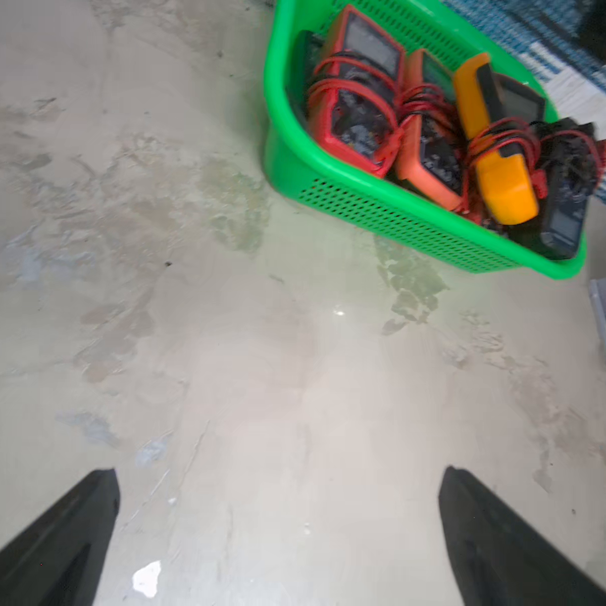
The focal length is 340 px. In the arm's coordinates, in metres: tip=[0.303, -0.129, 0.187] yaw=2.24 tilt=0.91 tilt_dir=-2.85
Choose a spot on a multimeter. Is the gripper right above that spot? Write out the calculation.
Multimeter: pixel (500, 104)
Going straight down, the gripper lands at: (178, 451)
Gap right in the image: about 0.210 m
Gap up in the image: about 0.247 m
Image right, in the arm's axes = (cos(yaw), sin(yaw)) = (cos(2.24), sin(2.24)) = (-0.620, 0.784)
Image up, in the arm's axes = (-sin(yaw), cos(yaw)) = (-0.784, -0.620)
Move = gap right * image right + gap up * image up = 0.210 * (-0.620, 0.784) + 0.247 * (-0.784, -0.620) = (-0.324, 0.012) m
Goal = tip + move = (0.303, -0.129) + (-0.324, 0.012) = (-0.021, -0.117) m
Distance to move = sqrt((-0.324)^2 + 0.012^2) = 0.324 m
Lined up (within 0.02 m)? 0.324 >= 0.02, so no
